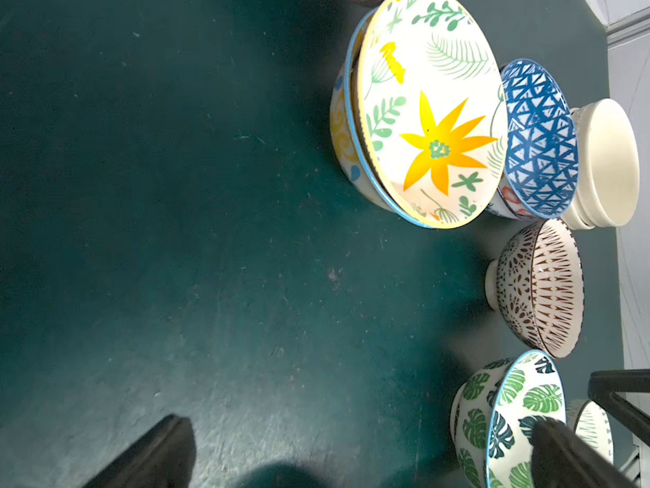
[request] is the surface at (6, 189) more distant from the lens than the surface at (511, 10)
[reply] No.
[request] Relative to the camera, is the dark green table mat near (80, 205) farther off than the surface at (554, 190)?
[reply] No.
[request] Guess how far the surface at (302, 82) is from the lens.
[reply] ~21.1 centimeters.
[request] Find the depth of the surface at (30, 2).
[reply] ~14.6 centimeters.
